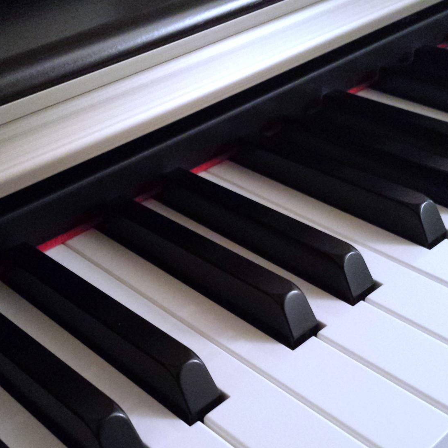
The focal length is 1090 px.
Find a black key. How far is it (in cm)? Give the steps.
Pixel: (116, 333)
Endpoints: (11, 256), (215, 406)
Apparent span = sqrt((215 - 11)^2 + (406 - 256)^2) = 253 px
Physical span: about 7.7 cm
Distance = focal length * physical span / apparent span = 1090 * 7.7 / 253 = 33.2 cm
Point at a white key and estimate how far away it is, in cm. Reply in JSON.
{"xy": [300, 372], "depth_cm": 32.4}
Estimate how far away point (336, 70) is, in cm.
45.8
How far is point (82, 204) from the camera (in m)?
0.380
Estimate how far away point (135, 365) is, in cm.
32.2
